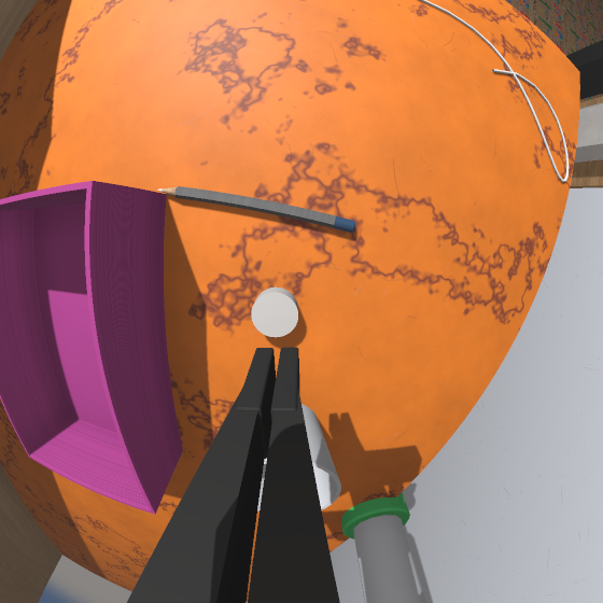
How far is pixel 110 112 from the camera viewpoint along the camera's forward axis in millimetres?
151

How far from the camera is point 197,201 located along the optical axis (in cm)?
17.7

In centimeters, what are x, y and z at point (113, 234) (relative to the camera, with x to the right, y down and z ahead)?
(-10.0, -3.6, 12.0)

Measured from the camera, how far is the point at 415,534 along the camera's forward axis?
17.85 inches

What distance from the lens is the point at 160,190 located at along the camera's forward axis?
0.168 metres

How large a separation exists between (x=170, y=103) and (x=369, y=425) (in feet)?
1.053

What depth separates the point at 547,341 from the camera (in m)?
0.381

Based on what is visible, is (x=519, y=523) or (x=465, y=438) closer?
(x=519, y=523)

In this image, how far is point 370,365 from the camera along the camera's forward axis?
21.4cm

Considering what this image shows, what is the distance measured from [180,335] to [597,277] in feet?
2.138

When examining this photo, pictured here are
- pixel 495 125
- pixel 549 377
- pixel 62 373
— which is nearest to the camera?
pixel 495 125

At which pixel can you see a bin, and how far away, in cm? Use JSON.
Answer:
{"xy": [61, 339], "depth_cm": 20.1}

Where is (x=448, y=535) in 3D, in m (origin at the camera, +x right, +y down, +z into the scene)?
(0.312, 0.498, 0.372)

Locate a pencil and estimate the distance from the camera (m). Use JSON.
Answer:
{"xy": [262, 207], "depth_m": 0.172}

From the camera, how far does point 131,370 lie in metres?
0.150

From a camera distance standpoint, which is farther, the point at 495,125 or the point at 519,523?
the point at 519,523

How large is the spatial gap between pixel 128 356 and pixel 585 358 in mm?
615

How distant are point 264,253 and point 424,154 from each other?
5.55 inches

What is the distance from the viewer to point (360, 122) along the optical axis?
16.3 cm

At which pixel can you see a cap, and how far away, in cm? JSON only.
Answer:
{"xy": [275, 312], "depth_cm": 18.3}
